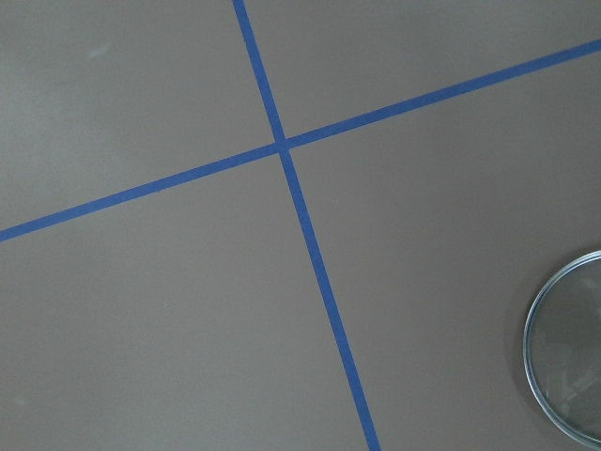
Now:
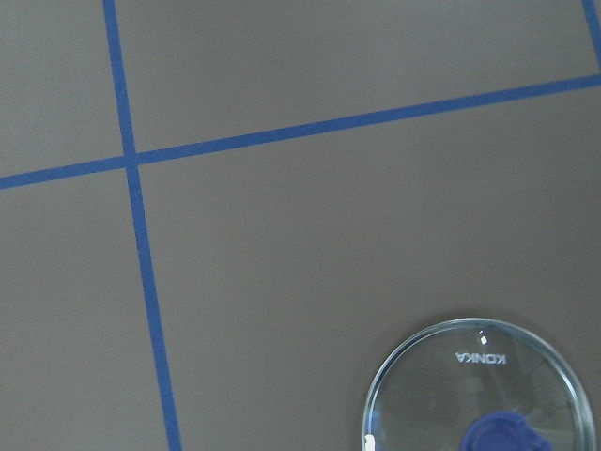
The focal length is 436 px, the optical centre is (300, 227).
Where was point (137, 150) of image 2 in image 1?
[286, 136]
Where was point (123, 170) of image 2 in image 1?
[276, 155]
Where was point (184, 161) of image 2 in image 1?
[329, 140]
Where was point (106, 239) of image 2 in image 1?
[271, 218]
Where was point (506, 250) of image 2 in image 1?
out of view
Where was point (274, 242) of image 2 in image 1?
[421, 202]
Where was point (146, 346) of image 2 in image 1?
[320, 306]
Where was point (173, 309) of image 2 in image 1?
[339, 272]
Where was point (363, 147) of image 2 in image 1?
[492, 106]
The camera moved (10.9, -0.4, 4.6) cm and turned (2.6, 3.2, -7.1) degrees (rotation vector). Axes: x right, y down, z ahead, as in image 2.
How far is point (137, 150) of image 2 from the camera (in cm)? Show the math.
In image 1: (286, 136)
Lens distortion: small
With the camera's turn undone = (286, 136) rotated by (-2.6, -3.2, 7.1) degrees = (272, 154)
Shift in x = 272 - 137 = 135 px
Pixels from centre = 272 - 300 = -28 px
Depth = (focal length × move right - pixels from centre × move ahead) / shift = (436 × 10.9 - (-28) × 4.6) / 135 = (4752.4 - (-128.8)) / 135 = 4881.2 / 135 = 36.2 cm
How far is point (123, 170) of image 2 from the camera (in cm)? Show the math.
In image 1: (276, 155)
Lens distortion: small
With the camera's turn undone = (276, 155) rotated by (-2.6, -3.2, 7.1) degrees = (260, 171)
Shift in x = 260 - 123 = 137 px
Pixels from centre = 260 - 300 = -40 px
Depth = (focal length × move right - pixels from centre × move ahead) / shift = (436 × 10.9 - (-40) × 4.6) / 137 = (4752.4 - (-184)) / 137 = 4936.4 / 137 = 36.0 cm
